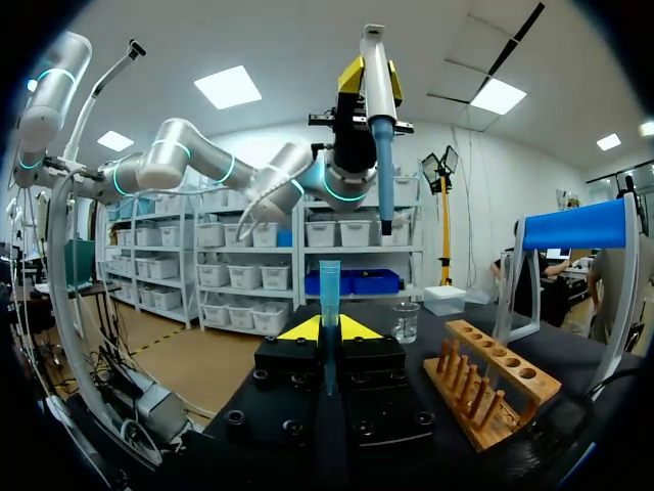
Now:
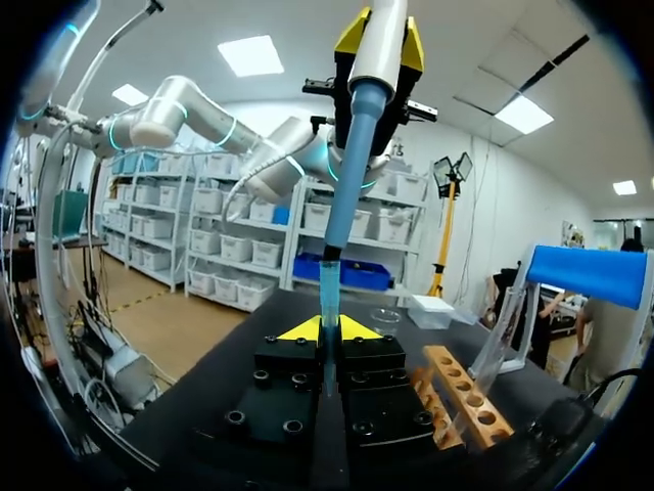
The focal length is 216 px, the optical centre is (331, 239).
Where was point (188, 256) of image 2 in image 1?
[199, 291]
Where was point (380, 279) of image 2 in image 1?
[390, 283]
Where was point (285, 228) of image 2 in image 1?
[290, 250]
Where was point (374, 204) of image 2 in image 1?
[371, 211]
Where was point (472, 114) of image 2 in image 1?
[448, 106]
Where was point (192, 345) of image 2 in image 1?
[218, 376]
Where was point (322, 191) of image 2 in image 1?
[319, 208]
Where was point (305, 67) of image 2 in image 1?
[281, 93]
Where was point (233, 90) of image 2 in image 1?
[215, 123]
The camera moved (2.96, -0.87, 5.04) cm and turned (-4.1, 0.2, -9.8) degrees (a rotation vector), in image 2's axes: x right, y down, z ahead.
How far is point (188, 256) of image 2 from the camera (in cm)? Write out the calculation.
In image 1: (199, 291)
Lens distortion: too large to triangulate
Estimated depth ≈ 198.8 cm
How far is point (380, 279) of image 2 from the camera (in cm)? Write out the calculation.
In image 1: (390, 283)
Lens distortion: small
Corrected for the turn = (390, 283) rotated by (4.1, -0.2, 9.8) degrees = (381, 276)
Shift in y = 276 − 279 = -3 px, too small to triangulate
Estimated depth ≈ 179.2 cm
